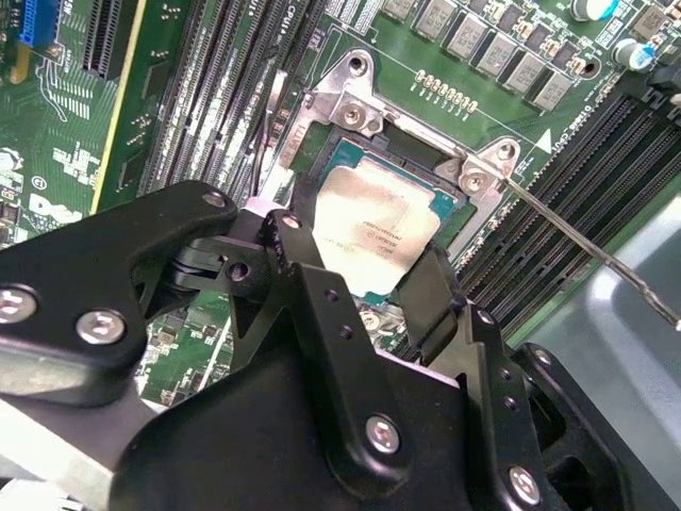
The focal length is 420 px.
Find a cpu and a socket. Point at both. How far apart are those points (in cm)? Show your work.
Cpu: pixel (379, 229), depth: about 14.9 cm
Socket: pixel (343, 101), depth: about 13.1 cm
Difference in the image plane: about 4.1 cm
Depth difference = 14.9 - 13.1 = 1.8 cm
Straight-line distance = sqrt(difference in the image plane^2 + depth difference^2) = sqrt(4.1^2 + 1.8^2) = 4.5 cm
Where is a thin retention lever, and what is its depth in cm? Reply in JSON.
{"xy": [575, 235], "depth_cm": 10.8}
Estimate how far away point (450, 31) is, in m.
0.117
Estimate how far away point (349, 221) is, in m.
0.147
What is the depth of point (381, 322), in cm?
17.7
